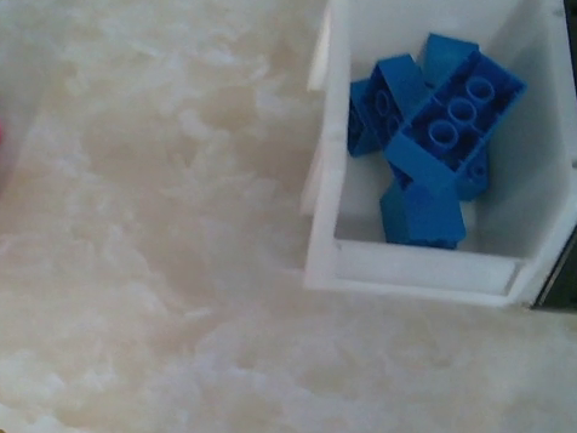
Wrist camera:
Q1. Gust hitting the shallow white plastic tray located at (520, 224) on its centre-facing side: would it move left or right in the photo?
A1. right

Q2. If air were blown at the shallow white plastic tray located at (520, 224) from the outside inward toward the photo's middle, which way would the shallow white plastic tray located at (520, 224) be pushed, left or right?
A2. left

